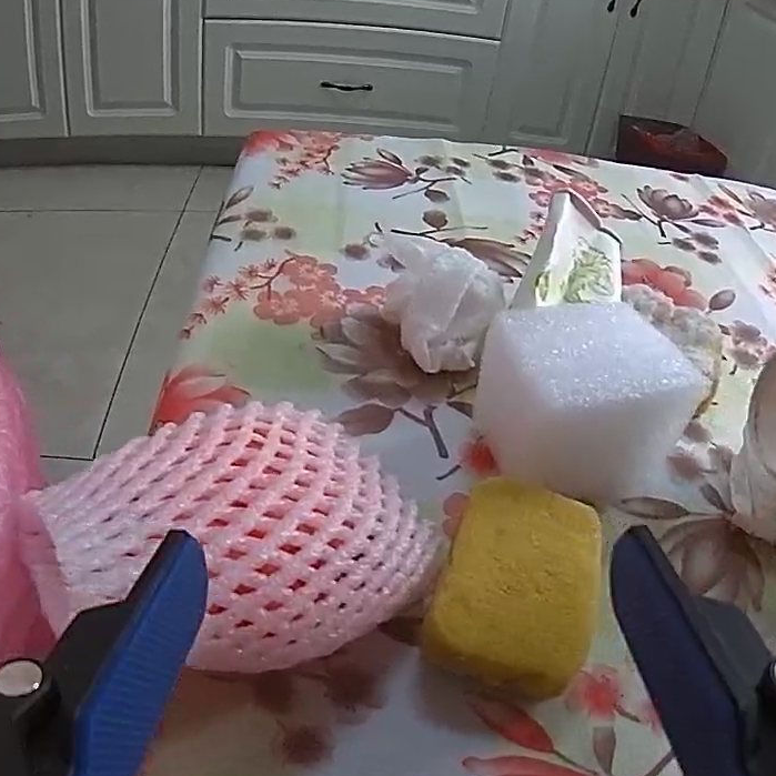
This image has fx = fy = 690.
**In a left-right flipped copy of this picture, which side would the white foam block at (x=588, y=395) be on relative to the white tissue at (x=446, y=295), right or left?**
Left.

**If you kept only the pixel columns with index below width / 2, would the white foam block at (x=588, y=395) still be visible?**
No.

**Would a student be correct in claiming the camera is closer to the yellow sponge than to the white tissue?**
Yes.

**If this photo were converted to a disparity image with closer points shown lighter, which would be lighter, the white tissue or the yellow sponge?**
The yellow sponge.

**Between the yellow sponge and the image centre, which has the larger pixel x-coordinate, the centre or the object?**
The object.

